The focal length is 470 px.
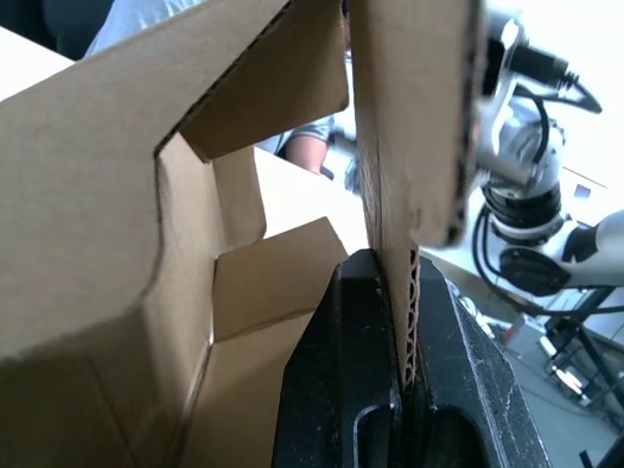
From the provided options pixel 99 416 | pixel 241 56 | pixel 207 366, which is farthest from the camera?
pixel 207 366

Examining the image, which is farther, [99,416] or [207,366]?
[207,366]

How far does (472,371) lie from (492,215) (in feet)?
1.233

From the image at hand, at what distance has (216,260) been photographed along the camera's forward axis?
0.601 feet

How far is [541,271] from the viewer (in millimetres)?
413

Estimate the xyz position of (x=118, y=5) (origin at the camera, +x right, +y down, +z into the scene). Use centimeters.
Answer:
(-33.8, -39.9, 82.0)

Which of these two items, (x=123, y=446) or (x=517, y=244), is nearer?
(x=123, y=446)

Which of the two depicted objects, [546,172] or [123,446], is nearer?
[123,446]

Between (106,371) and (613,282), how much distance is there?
40.3 cm

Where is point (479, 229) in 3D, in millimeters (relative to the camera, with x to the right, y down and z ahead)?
(161, -4, 440)

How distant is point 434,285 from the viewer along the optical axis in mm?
73

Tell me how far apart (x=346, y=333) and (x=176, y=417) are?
0.205 feet

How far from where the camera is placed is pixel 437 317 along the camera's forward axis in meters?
0.068

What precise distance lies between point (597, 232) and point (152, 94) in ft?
1.327

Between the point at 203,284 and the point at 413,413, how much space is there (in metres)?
0.113

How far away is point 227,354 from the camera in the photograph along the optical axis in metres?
0.145

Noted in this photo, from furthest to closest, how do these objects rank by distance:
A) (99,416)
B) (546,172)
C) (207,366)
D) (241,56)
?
(546,172) → (207,366) → (99,416) → (241,56)

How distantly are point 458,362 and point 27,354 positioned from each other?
0.217ft

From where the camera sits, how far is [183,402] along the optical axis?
120 millimetres

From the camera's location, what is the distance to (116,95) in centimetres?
5.9

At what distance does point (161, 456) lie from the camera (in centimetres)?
9.8

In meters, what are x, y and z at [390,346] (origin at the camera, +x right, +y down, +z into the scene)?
(0.011, 0.016, 0.066)

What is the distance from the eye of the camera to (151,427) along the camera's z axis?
96 millimetres
